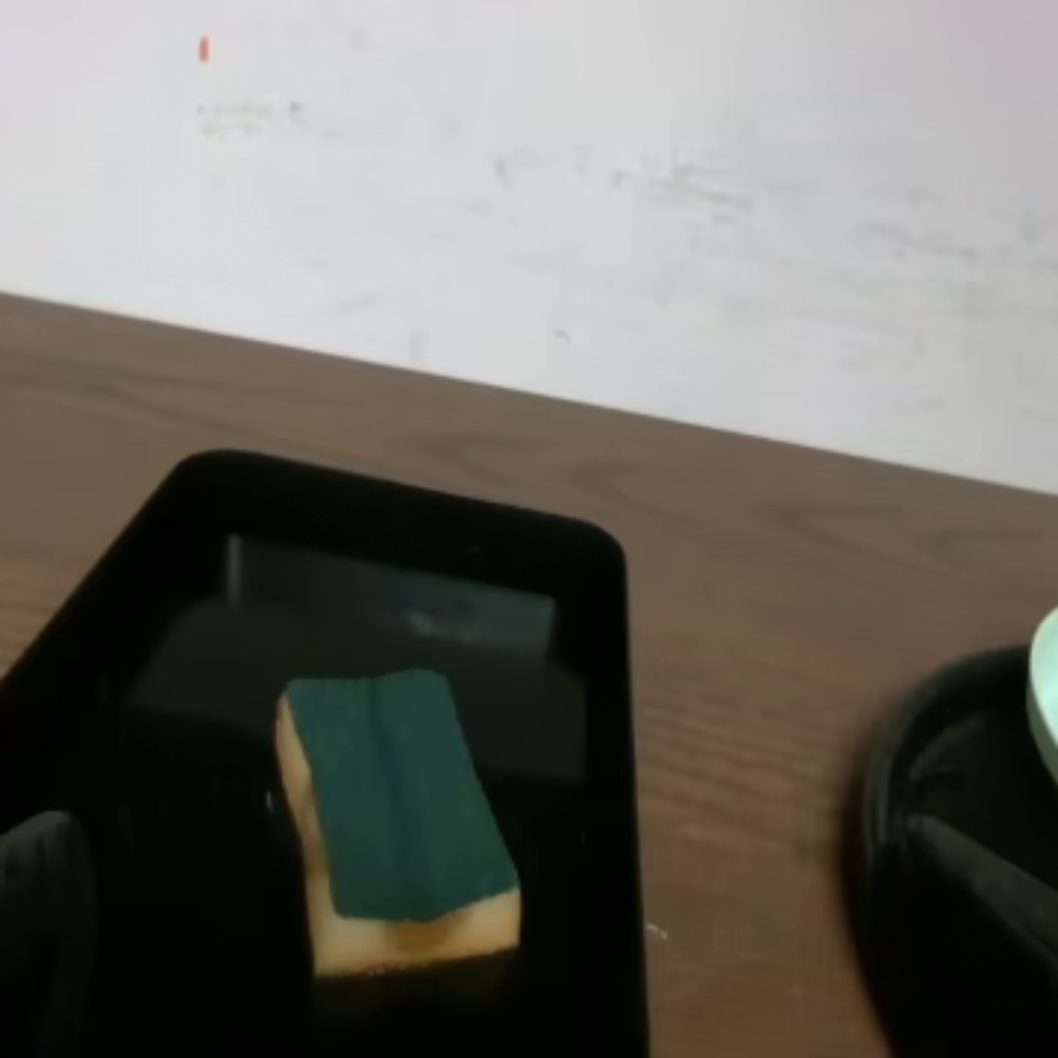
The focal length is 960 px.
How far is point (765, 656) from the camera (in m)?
0.420
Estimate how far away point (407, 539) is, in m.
0.402
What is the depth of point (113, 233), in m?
0.591
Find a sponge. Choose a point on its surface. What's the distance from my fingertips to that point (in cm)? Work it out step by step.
Where the fingertips would meet: pixel (476, 868), depth ≈ 9.5 cm
Sponge: pixel (409, 877), depth ≈ 25.7 cm
Forward = object depth - fingertip depth = 25.7 - 9.5 = 16.2 cm
Right of the fingertips ≈ -2.0 cm
Down from the fingertips ≈ 6.0 cm
Distance = √(forward² + right² + down²) = √(16.2² + (-2.0)² + 6.0²) = 17.4 cm
